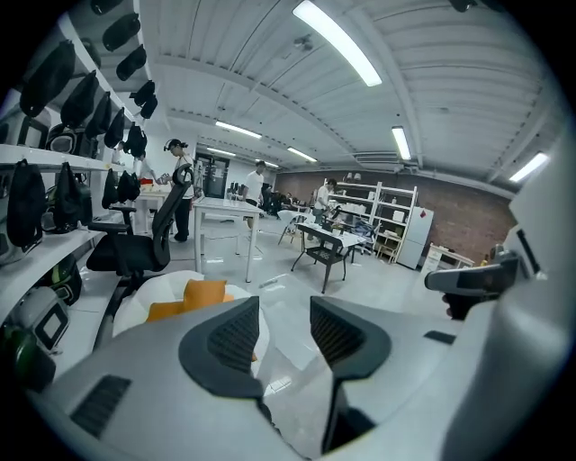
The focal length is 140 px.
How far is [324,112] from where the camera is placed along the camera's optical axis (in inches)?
89.25

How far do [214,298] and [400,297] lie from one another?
2258 mm

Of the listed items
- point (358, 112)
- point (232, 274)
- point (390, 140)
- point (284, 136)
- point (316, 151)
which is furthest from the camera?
point (316, 151)

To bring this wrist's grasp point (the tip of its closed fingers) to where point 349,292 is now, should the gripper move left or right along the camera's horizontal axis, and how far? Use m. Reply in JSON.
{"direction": "right", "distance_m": 0.781}

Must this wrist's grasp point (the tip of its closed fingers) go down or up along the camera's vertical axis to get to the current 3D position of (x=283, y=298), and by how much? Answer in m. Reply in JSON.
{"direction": "down", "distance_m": 0.568}

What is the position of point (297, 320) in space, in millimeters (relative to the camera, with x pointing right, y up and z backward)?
(85, -714, -961)

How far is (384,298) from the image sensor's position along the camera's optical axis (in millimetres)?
1458

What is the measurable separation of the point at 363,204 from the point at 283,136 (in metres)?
3.354

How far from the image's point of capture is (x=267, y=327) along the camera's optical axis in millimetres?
646

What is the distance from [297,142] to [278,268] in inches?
163.34

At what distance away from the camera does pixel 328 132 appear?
2.886m

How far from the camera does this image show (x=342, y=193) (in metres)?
4.463

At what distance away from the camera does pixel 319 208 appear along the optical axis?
121.58 inches

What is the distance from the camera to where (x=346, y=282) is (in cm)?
177.0

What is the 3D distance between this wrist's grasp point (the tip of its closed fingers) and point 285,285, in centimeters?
115.3

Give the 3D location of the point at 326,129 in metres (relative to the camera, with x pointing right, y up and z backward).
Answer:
(0.963, 2.486, -2.800)

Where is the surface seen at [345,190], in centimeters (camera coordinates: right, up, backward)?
(201.3, 140.0, -438.1)

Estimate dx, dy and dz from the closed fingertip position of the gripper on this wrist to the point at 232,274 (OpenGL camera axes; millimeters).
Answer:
(-636, -450, -1373)

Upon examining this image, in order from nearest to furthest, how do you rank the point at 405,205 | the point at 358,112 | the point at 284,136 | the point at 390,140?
the point at 358,112 < the point at 390,140 < the point at 405,205 < the point at 284,136

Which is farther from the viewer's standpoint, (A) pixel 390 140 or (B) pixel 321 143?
(B) pixel 321 143

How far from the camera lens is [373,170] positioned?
12.868ft

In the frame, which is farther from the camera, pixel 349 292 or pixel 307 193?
pixel 307 193

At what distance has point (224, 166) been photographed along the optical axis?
5473 millimetres

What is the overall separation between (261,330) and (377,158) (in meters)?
4.754

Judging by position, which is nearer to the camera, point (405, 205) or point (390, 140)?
point (390, 140)

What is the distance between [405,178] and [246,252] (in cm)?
473.2

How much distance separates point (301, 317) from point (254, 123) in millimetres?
4437
